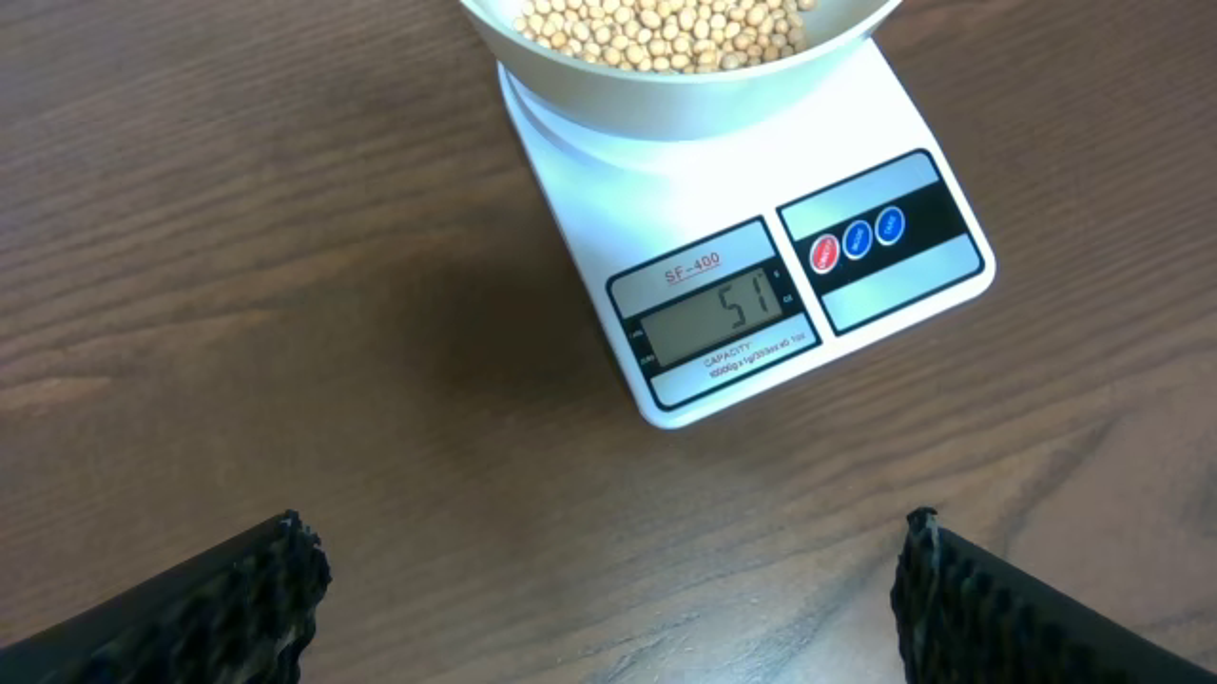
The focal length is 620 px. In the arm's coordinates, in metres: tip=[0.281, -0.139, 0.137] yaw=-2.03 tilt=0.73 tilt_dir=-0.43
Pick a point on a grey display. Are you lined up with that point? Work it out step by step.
Grey display: pixel (736, 304)
Spot straight below the gripper: (618, 534)
Offset right in the image ≈ 0.044 m
Offset up in the image ≈ 0.084 m
Image right, in the arm's axes = (cos(yaw), sin(yaw)) = (cos(-2.03), sin(-2.03)) = (-0.443, -0.896)
Image up, in the arm's axes = (-sin(yaw), cos(yaw)) = (0.896, -0.443)
Move = offset right * image right + offset up * image up = 0.044 * (-0.443, -0.896) + 0.084 * (0.896, -0.443) = (0.056, -0.077) m
Goal = tip + move = (0.281, -0.139) + (0.056, -0.077) = (0.337, -0.216) m
Length of the move = sqrt(0.056^2 + (-0.077)^2) = 0.095 m
Lined up (within 0.02 m)? 0.095 >= 0.02, so no
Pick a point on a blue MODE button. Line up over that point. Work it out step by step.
Blue MODE button: pixel (888, 227)
Spot straight below the gripper: (618, 534)
Offset right in the image ≈ 0.105 m
Offset up in the image ≈ 0.115 m
Image right, in the arm's axes = (cos(yaw), sin(yaw)) = (cos(-2.03), sin(-2.03)) = (-0.443, -0.896)
Image up, in the arm's axes = (-sin(yaw), cos(yaw)) = (0.896, -0.443)
Move = offset right * image right + offset up * image up = 0.105 * (-0.443, -0.896) + 0.115 * (0.896, -0.443) = (0.057, -0.145) m
Goal = tip + move = (0.281, -0.139) + (0.057, -0.145) = (0.338, -0.284) m
Length of the move = sqrt(0.057^2 + (-0.145)^2) = 0.156 m
Lined up before the move (within 0.02 m)? 0.156 >= 0.02, so no
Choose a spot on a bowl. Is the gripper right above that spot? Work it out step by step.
Bowl: pixel (628, 103)
Spot straight below the gripper: (618, 534)
Offset right in the image ≈ 0.004 m
Offset up in the image ≈ 0.121 m
Image right, in the arm's axes = (cos(yaw), sin(yaw)) = (cos(-2.03), sin(-2.03)) = (-0.443, -0.896)
Image up, in the arm's axes = (-sin(yaw), cos(yaw)) = (0.896, -0.443)
Move = offset right * image right + offset up * image up = 0.004 * (-0.443, -0.896) + 0.121 * (0.896, -0.443) = (0.107, -0.057) m
Goal = tip + move = (0.281, -0.139) + (0.107, -0.057) = (0.388, -0.196) m
Length of the move = sqrt(0.107^2 + (-0.057)^2) = 0.121 m
Lined up (within 0.02 m)? 0.121 >= 0.02, so no
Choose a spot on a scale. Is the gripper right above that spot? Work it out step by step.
Scale: pixel (774, 240)
Spot straight below the gripper: (618, 534)
Offset right in the image ≈ 0.060 m
Offset up in the image ≈ 0.110 m
Image right, in the arm's axes = (cos(yaw), sin(yaw)) = (cos(-2.03), sin(-2.03)) = (-0.443, -0.896)
Image up, in the arm's axes = (-sin(yaw), cos(yaw)) = (0.896, -0.443)
Move = offset right * image right + offset up * image up = 0.060 * (-0.443, -0.896) + 0.110 * (0.896, -0.443) = (0.072, -0.102) m
Goal = tip + move = (0.281, -0.139) + (0.072, -0.102) = (0.353, -0.241) m
Length of the move = sqrt(0.072^2 + (-0.102)^2) = 0.125 m
Lined up (within 0.02 m)? 0.125 >= 0.02, so no
